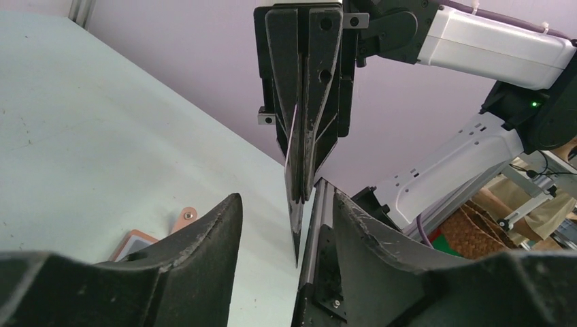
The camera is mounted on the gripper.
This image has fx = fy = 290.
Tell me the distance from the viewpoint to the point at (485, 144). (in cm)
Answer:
37.1
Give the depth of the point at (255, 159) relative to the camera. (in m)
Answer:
0.665
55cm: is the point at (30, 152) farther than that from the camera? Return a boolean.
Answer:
false
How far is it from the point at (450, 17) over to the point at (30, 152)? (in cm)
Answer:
48.2
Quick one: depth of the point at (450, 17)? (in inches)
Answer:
10.8
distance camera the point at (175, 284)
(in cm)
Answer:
6.1
